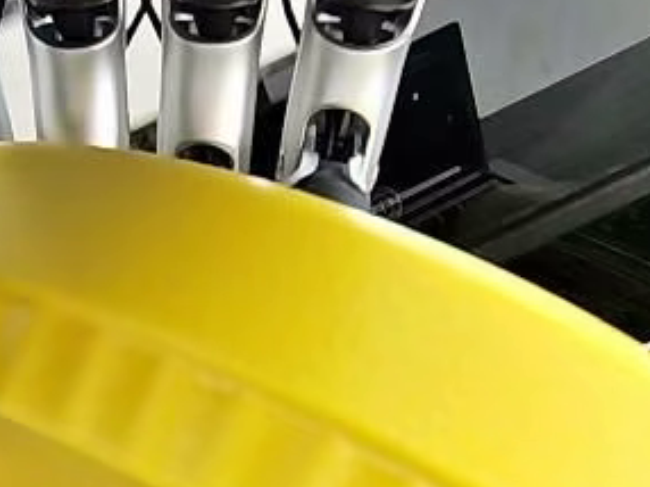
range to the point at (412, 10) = 12.6 cm.
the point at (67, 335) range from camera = 8.3 cm.
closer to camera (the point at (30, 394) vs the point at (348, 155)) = The point at (30, 394).
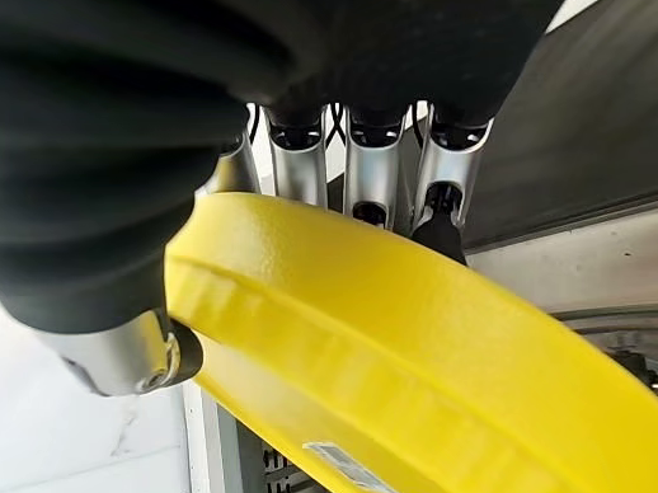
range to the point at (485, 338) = 7.3 cm.
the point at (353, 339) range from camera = 8.1 cm.
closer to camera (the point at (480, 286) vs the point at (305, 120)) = The point at (480, 286).
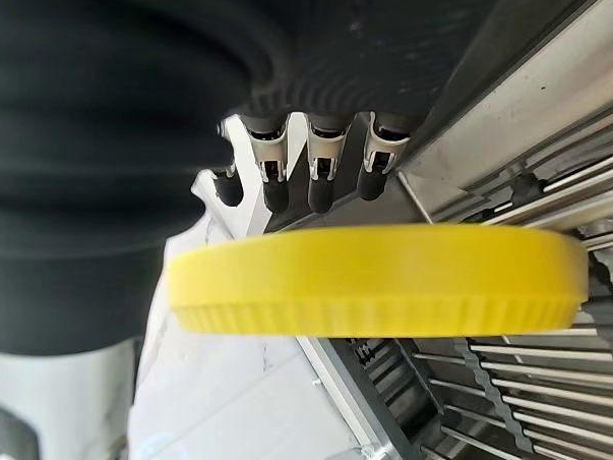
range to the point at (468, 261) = 11.6 cm.
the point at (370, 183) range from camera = 16.6 cm.
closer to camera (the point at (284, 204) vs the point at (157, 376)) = The point at (284, 204).
